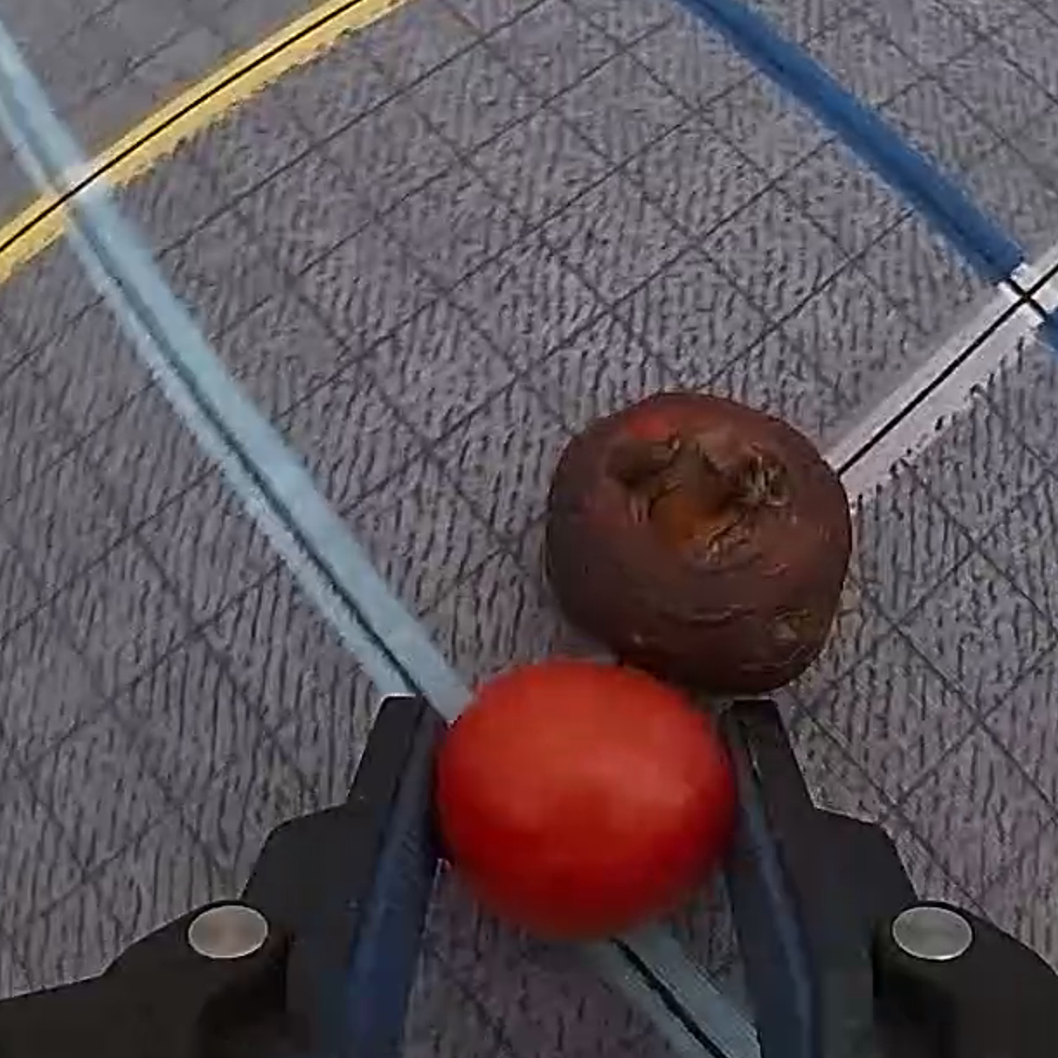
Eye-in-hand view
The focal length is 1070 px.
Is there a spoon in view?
No, there's no spoon.
Ignore everything else; how wide is the red tomato at (582, 797)?
3.1 centimeters
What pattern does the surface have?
It is grey with thin dark crossing lines and wider blue, yellow and white stripes.
What is the distance between the plaid tablecloth at (224, 61) and the dark brown wrinkled fruit at (696, 541), measured point to point?
11.6 centimeters
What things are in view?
A red tomato-like object, a round dark brown object, gripper jaws and a patterned surface
